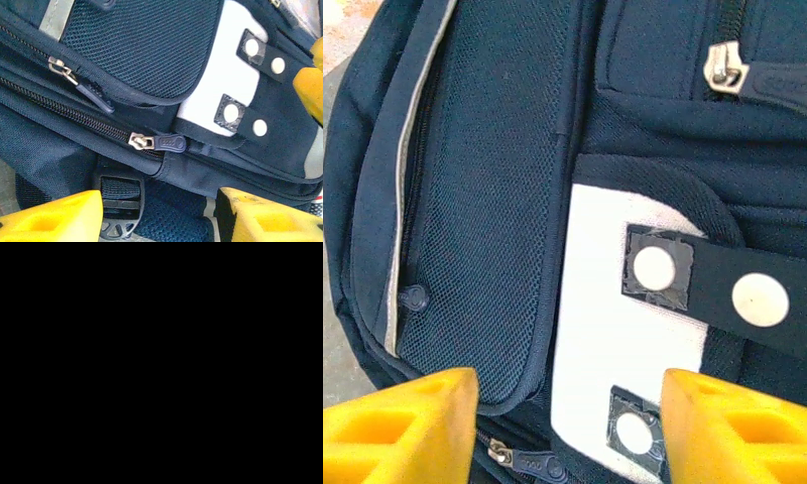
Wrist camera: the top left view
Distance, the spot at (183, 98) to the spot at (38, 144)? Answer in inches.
4 in
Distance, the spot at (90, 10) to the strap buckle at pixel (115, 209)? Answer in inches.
4 in
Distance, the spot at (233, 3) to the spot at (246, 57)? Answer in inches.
2 in
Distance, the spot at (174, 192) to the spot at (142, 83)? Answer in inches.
3 in
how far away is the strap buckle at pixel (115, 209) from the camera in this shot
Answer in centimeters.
14 cm
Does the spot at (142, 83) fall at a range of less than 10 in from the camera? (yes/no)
Yes
